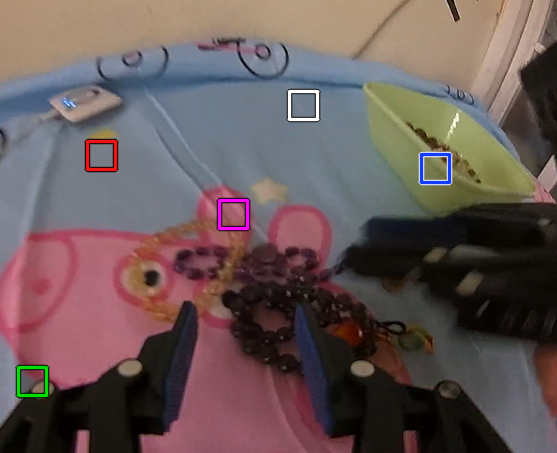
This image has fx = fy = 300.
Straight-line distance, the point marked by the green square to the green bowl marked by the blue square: 280 mm.
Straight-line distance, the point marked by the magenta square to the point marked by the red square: 123 mm.
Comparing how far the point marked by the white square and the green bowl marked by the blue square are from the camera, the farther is the point marked by the white square.
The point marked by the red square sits 206 mm from the camera.
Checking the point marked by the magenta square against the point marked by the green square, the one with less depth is the point marked by the green square.
